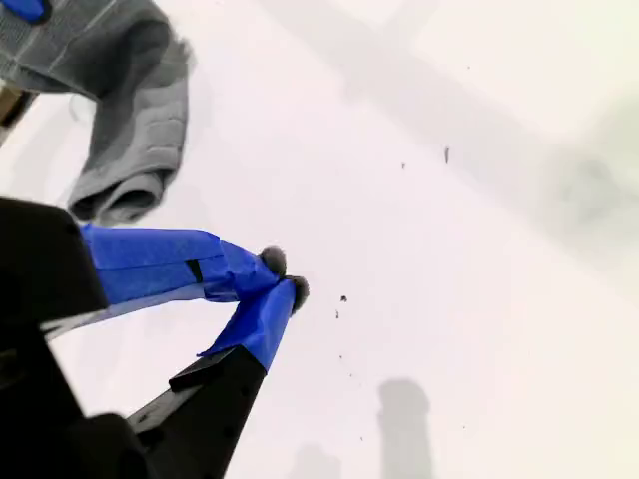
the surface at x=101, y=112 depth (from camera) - 37.0 cm
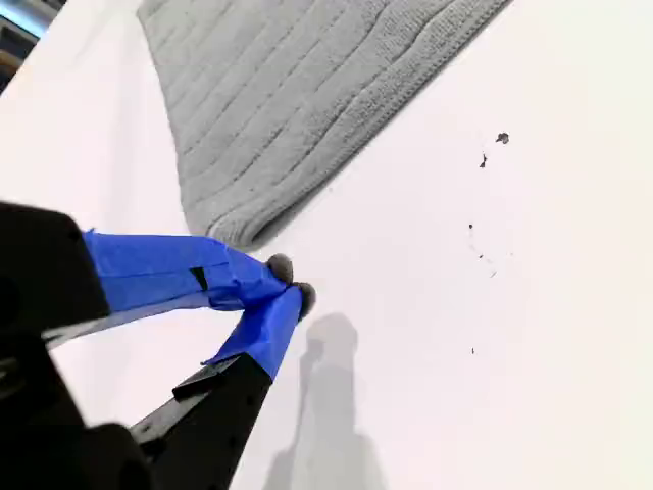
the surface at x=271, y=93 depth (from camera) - 19.4 cm
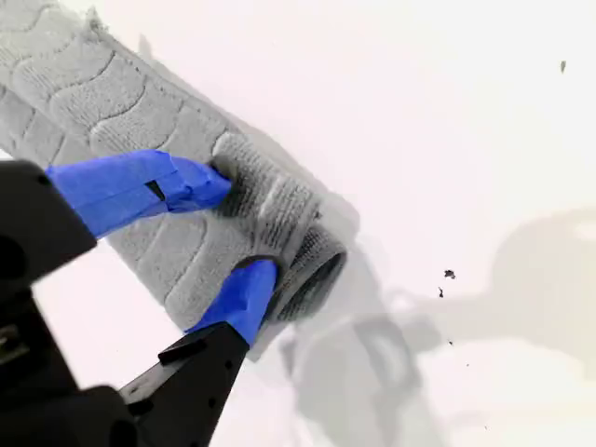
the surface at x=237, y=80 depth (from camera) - 16.0 cm
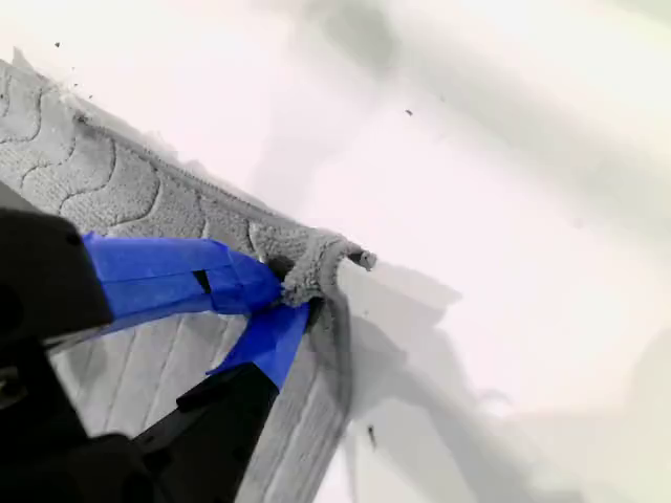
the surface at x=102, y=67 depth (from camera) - 20.4 cm
